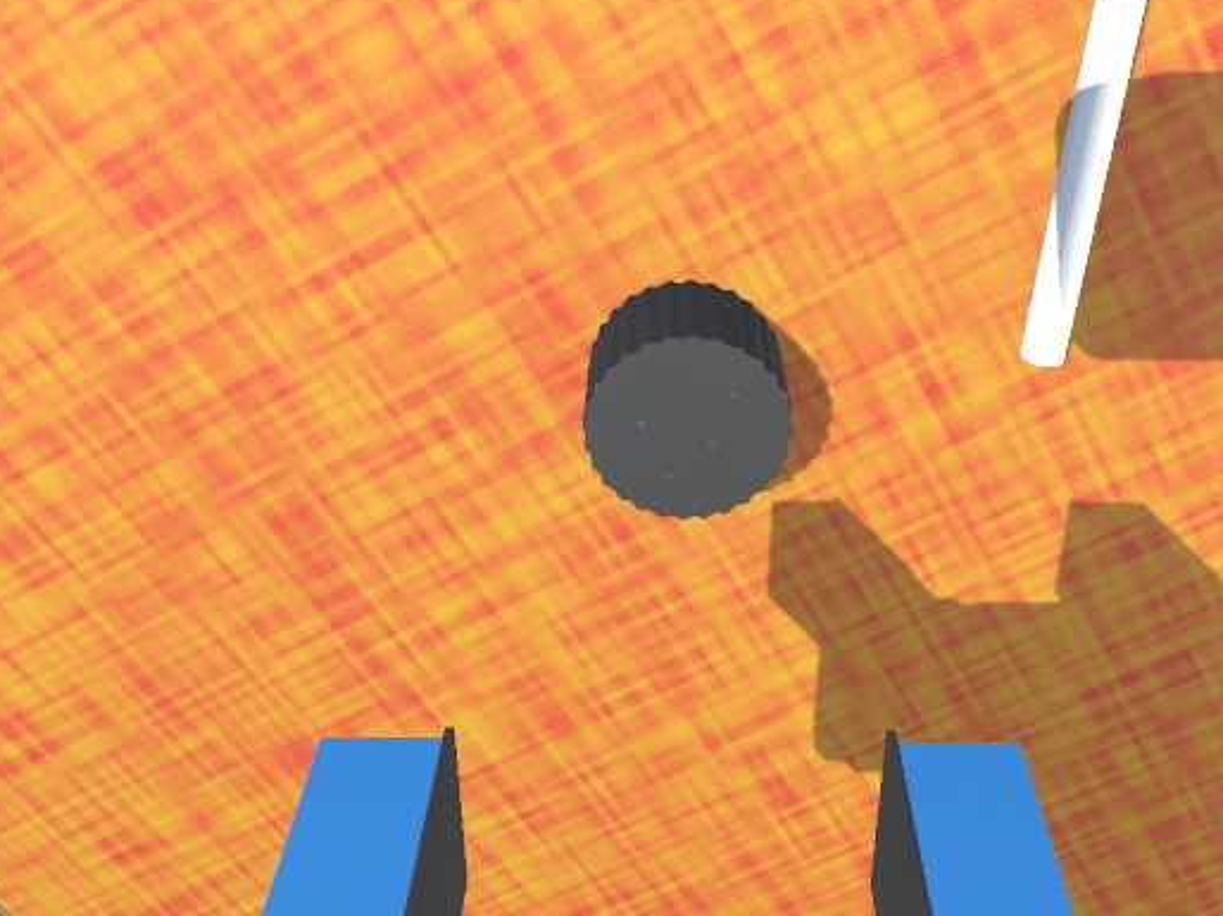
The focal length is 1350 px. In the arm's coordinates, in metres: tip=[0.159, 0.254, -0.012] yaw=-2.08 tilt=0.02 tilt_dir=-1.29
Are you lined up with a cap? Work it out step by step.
Cap: at (686, 400)
Where the gripper would land: (664, 346)
Gap right in the image ~ 0.004 m
Gap up in the image ~ -0.008 m
Image right, in the arm's axes = (cos(yaw), sin(yaw)) = (cos(-2.08), sin(-2.08)) = (-0.487, -0.873)
Image up, in the arm's axes = (-sin(yaw), cos(yaw)) = (0.873, -0.487)
Move = gap right * image right + gap up * image up = 0.004 * (-0.487, -0.873) + (-0.008) * (0.873, -0.487) = (-0.009, 0.000) m
Goal = tip + move = (0.159, 0.254) + (-0.009, 0.000) = (0.150, 0.254) m
Length of the move = sqrt((-0.009)**2 + 0.000**2) = 0.009 m
Lined up (within 0.02 m)? 0.009 < 0.02, so yes
